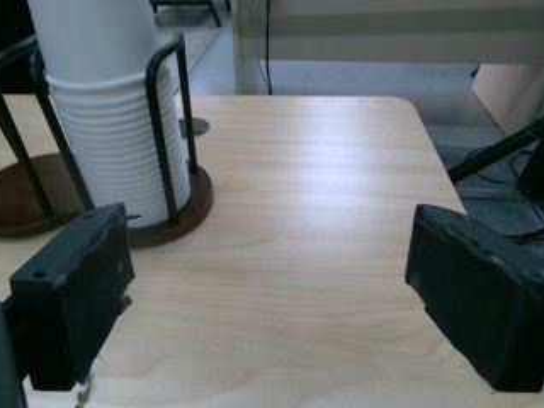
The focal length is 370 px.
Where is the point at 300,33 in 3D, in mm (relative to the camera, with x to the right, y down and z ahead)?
(104, -651, 1418)

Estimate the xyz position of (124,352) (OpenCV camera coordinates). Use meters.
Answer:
(-0.083, 0.084, 0.202)

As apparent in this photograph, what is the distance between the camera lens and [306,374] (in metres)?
0.20

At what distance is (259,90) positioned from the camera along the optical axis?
160.7cm

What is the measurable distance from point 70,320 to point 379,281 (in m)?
0.21

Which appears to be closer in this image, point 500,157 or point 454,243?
point 454,243

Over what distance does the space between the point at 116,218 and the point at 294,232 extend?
0.20 m

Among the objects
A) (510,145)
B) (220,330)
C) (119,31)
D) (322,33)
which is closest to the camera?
(119,31)

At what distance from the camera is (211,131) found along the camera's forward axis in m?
0.39

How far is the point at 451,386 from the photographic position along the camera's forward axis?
19.5 centimetres

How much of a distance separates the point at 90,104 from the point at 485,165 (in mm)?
1375

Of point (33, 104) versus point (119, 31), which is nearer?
point (119, 31)

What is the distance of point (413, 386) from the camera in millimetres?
194

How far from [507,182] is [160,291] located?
4.953 feet

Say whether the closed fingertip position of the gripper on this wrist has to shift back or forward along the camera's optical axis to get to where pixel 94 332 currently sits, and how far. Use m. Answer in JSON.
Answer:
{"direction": "back", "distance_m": 0.039}

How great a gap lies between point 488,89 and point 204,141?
192.2 cm

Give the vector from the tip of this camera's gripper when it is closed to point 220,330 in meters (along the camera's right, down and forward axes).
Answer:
(-0.029, 0.068, 0.102)

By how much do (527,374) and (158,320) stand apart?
19.2cm

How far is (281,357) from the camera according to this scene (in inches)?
8.00

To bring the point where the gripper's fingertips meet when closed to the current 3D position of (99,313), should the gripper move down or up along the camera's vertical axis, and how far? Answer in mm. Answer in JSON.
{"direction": "down", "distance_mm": 17}

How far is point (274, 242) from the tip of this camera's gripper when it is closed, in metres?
0.16

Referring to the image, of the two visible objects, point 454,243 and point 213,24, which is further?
point 213,24

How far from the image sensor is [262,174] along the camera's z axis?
33.4cm

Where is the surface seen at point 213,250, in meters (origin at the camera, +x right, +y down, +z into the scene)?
(-0.042, 0.034, 0.263)

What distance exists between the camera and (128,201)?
24.9 cm

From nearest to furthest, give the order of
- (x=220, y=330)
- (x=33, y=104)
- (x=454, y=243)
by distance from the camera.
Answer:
1. (x=454, y=243)
2. (x=220, y=330)
3. (x=33, y=104)

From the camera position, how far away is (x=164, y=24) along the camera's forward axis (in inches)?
124.01
